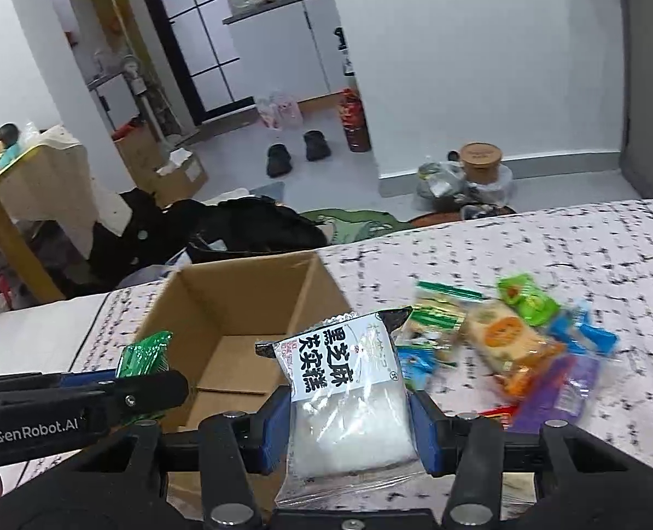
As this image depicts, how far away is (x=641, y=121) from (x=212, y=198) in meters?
1.838

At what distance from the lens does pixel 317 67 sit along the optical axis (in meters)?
2.313

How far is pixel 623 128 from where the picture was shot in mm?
1123

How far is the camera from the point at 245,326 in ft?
1.333

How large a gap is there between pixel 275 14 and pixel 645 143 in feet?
6.755

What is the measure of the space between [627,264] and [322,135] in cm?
172.6

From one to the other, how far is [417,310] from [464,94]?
1.105 meters

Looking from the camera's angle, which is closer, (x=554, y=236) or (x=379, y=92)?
(x=554, y=236)

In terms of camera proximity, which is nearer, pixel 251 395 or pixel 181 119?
pixel 251 395

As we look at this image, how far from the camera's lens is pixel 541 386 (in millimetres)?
236

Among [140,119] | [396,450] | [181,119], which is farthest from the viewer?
[181,119]

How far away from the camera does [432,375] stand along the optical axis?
314 mm

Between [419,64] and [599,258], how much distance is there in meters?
1.036

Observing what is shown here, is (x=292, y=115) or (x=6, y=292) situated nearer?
(x=6, y=292)

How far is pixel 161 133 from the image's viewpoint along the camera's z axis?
2907 millimetres

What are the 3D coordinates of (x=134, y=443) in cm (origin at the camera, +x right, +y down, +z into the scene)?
(-4.4, 3.9, 7.8)

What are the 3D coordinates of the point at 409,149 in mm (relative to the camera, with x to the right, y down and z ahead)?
(285, -405, 1368)

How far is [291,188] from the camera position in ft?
5.650

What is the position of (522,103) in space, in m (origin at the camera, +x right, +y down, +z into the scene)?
(0.639, -0.554, 1.177)

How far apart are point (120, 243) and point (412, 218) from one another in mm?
1046

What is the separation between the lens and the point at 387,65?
118.1 cm

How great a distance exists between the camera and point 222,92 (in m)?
2.978

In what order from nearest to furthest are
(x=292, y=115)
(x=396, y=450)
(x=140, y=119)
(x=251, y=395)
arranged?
(x=396, y=450) → (x=251, y=395) → (x=140, y=119) → (x=292, y=115)
